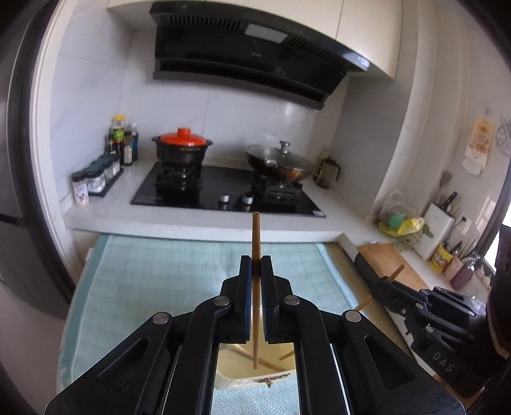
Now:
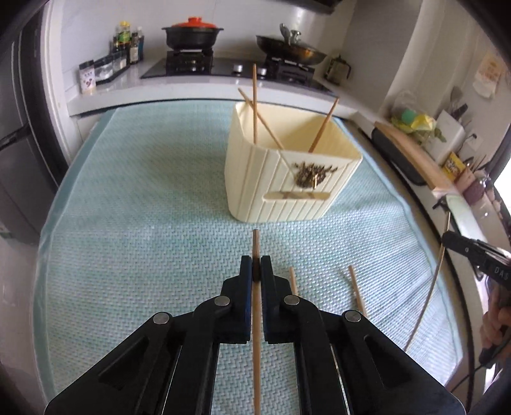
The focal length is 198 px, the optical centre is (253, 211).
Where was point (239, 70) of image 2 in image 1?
[225, 200]
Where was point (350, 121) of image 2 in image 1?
[335, 243]
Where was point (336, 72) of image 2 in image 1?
[325, 173]
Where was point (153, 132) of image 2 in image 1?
[144, 286]
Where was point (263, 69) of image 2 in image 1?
[250, 197]
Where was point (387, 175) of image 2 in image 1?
[366, 305]
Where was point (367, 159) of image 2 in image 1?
[346, 294]
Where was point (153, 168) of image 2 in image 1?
hidden
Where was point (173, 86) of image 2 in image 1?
[160, 227]
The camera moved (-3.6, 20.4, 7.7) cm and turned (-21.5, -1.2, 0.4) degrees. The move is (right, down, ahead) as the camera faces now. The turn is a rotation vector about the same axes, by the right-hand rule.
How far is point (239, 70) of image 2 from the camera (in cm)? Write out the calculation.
In image 1: (225, 200)
Lens distortion: too large to triangulate
Depth by eye ≈ 57.4 cm
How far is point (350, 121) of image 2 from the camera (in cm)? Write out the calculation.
In image 1: (335, 243)
Lens distortion: too large to triangulate
Depth by eye ≈ 66.8 cm
